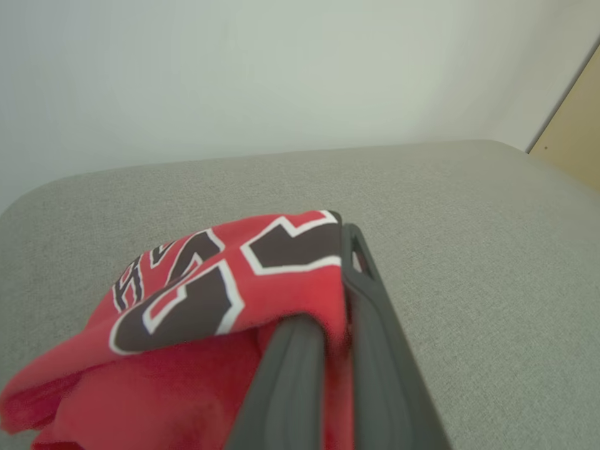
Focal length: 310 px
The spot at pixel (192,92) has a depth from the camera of 22.4 in.
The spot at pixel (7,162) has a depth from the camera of 20.6 in.
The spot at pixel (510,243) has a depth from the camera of 15.6 in.
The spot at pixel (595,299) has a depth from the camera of 13.7 in.
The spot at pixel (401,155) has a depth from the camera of 21.5 in.
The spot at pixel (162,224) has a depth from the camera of 12.8 in.
